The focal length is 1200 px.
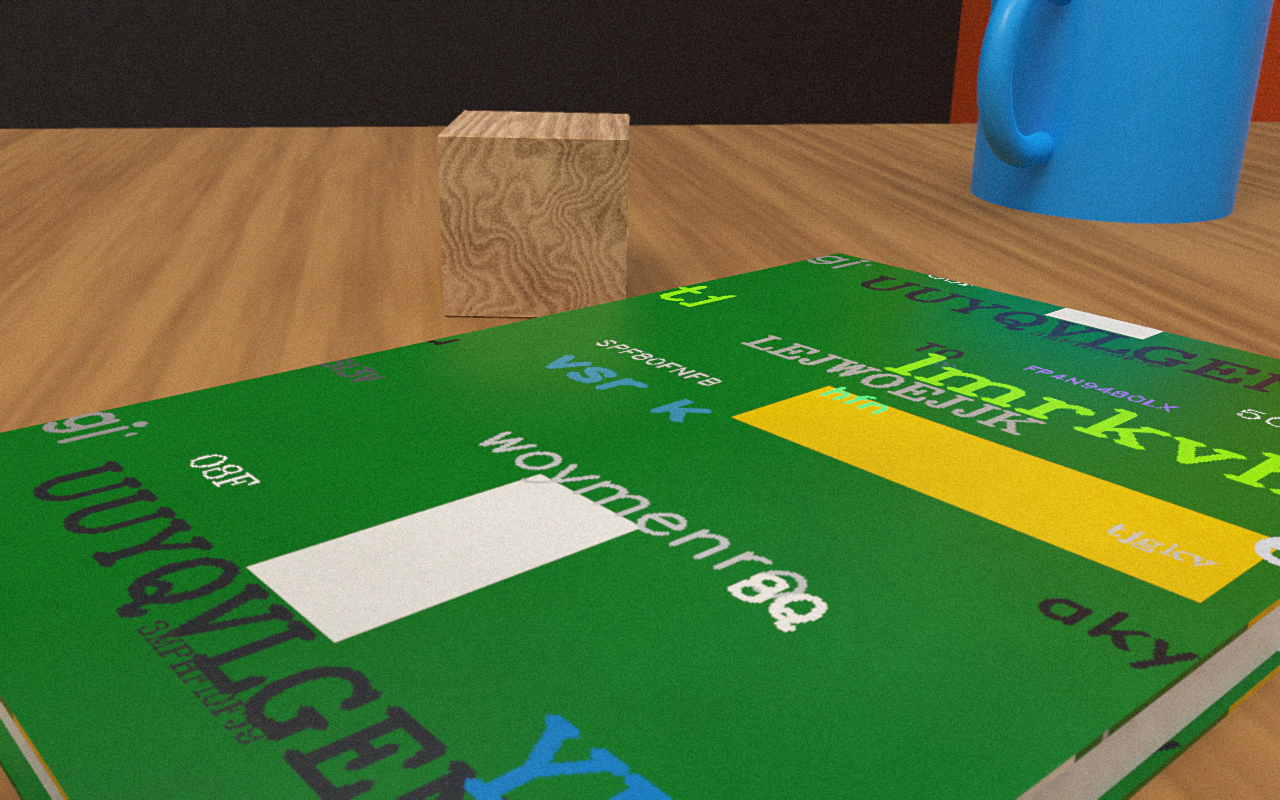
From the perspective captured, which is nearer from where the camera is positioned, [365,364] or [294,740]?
[294,740]

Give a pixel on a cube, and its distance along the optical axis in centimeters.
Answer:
[532, 212], 26.1 centimeters

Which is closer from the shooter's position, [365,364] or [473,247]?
[365,364]

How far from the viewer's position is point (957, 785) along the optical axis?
10.2 centimetres

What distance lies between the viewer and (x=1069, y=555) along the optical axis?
5.59 inches

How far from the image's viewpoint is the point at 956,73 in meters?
3.626

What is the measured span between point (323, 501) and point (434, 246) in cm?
19.1

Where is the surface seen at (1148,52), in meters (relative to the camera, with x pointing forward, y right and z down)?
(0.366, 0.155, -0.106)

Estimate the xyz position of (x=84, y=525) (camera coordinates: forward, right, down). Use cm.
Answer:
(14.4, -6.6, 1.5)

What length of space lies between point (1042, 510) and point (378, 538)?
0.083m

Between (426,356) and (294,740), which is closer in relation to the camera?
(294,740)

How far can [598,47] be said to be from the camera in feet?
9.901

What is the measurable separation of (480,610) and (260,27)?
273.3 cm

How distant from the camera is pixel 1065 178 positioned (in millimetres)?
387

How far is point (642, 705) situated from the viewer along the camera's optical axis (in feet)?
0.367

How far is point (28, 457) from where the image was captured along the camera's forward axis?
0.162 meters

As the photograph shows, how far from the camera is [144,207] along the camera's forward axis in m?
0.375

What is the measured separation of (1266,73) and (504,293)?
3.017 meters
